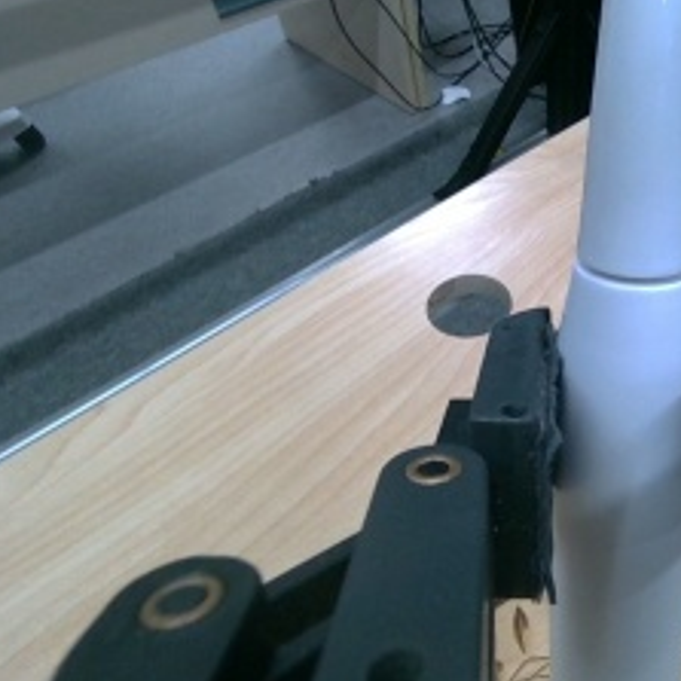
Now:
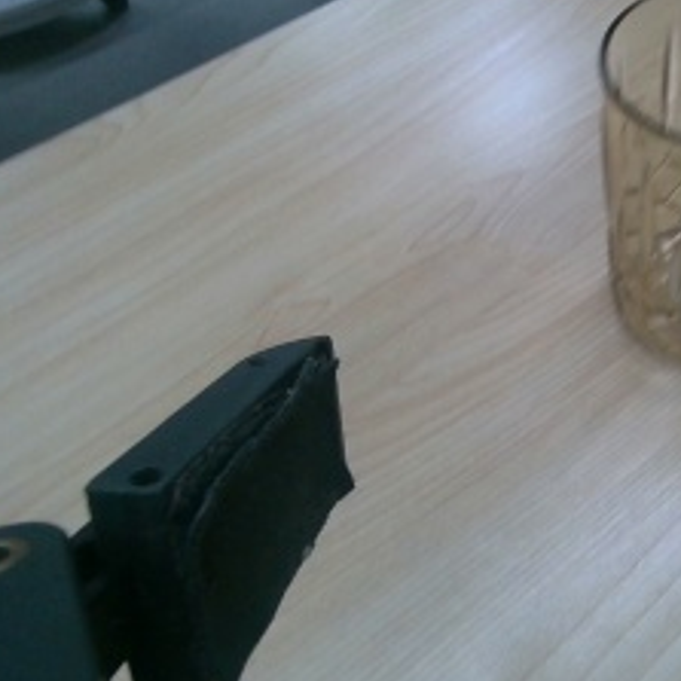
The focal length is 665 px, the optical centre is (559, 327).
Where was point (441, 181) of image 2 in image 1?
hidden
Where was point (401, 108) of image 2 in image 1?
[272, 500]
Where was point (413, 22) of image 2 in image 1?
[295, 373]
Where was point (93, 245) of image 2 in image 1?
out of view
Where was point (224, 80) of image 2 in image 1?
[82, 453]
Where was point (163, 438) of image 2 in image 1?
on the gripper
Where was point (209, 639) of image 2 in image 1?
on the gripper
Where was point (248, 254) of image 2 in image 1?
out of view
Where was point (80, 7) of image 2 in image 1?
out of view
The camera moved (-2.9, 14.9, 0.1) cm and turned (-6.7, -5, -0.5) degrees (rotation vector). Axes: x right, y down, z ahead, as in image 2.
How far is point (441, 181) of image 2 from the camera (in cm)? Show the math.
In image 1: hidden, so can't triangulate
Estimated depth: about 29.2 cm
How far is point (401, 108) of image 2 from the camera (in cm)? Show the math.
In image 1: (272, 500)
Lens distortion: small
Without the rotation = (272, 500) rotated by (6.7, 5, 0.5) degrees = (343, 413)
Shift in y = 413 - 108 = 305 px
Pixels from centre = 413 - 327 = 86 px
Depth = (focal length * move down - pixels from centre * move ahead) / shift = (665 * 14.9 - 86 * 0.1) / 305 = (9908.5 - 8.6) / 305 = 9899.9 / 305 = 32.5 cm
